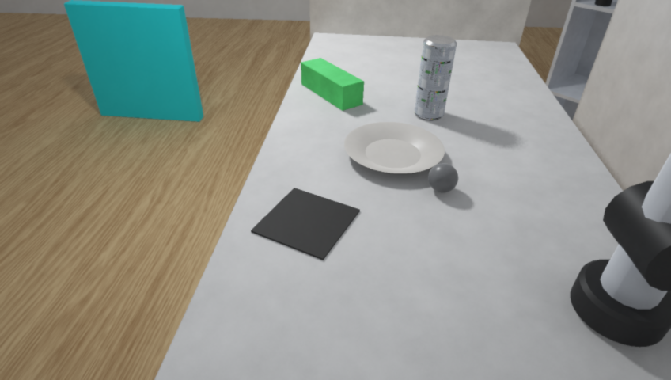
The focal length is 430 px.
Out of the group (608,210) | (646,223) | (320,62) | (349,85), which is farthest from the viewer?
(320,62)

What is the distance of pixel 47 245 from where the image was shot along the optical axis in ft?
4.64

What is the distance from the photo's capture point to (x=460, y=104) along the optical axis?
817 mm

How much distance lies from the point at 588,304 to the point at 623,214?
0.305 ft

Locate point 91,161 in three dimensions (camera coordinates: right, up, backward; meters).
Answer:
(-1.022, 0.118, -1.817)

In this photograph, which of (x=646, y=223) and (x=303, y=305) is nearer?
(x=646, y=223)

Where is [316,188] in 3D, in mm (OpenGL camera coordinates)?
(-25, 2, -594)

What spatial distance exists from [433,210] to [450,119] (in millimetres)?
266

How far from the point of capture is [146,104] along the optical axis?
2.08m

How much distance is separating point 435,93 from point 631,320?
0.45 m

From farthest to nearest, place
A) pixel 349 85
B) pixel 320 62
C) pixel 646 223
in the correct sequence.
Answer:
1. pixel 320 62
2. pixel 349 85
3. pixel 646 223

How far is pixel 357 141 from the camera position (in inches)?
26.59

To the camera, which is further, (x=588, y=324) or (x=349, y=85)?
(x=349, y=85)

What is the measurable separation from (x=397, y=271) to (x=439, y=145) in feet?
0.85

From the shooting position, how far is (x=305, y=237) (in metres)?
0.51

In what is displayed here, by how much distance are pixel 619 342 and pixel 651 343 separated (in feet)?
0.09

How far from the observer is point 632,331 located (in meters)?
0.39

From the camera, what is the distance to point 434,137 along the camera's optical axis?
2.224 ft

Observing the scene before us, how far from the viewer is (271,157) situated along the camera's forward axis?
0.66m

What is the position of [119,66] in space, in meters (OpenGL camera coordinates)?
(-0.987, 0.565, -1.979)

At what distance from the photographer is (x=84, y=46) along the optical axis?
1.94 m

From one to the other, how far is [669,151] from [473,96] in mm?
390

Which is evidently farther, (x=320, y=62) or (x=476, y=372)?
(x=320, y=62)
